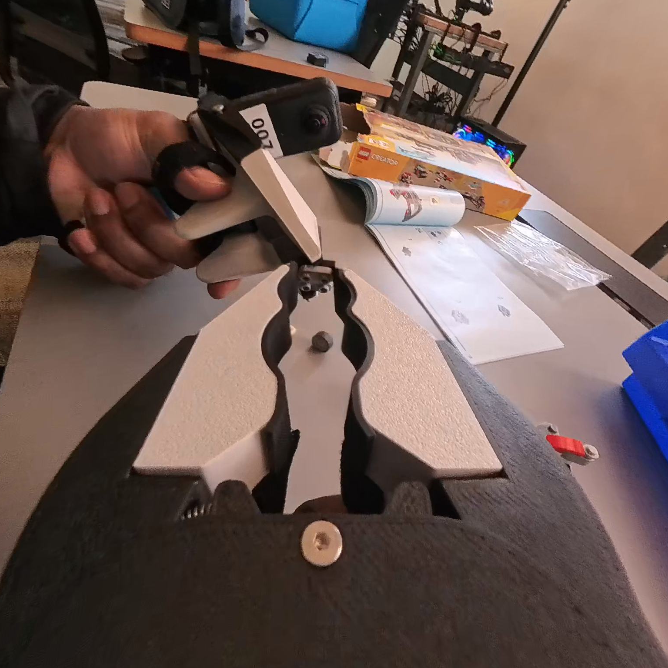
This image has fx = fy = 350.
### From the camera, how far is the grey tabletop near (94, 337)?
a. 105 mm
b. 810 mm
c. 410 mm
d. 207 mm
d.

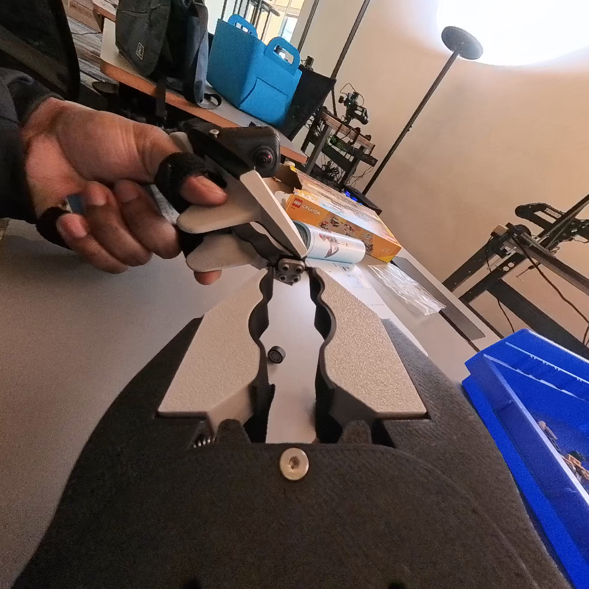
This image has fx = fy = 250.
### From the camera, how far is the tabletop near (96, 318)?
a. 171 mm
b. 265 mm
a.

